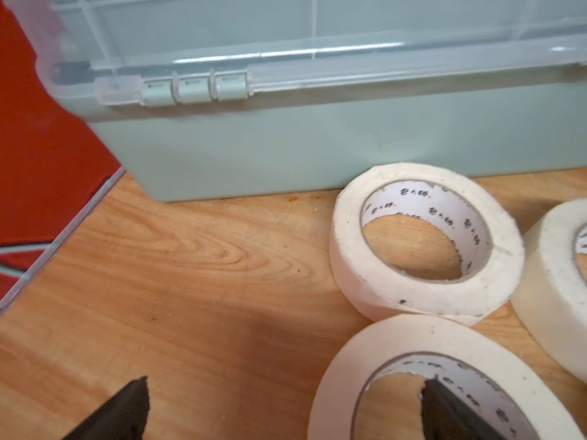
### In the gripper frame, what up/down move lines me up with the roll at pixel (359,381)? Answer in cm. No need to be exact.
down: 3

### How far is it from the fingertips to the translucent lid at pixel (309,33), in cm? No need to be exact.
15

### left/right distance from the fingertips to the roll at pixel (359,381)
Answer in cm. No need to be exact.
right: 4

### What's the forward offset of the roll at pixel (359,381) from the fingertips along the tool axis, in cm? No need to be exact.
3

